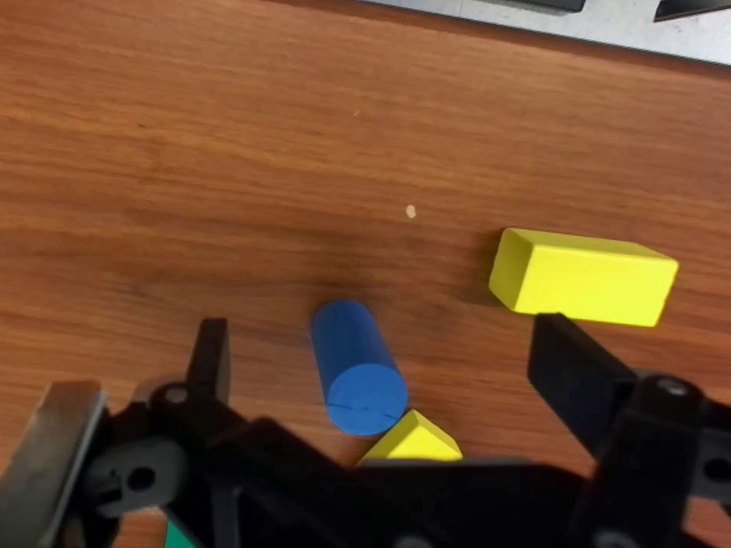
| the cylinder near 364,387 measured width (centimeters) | 2.9 |
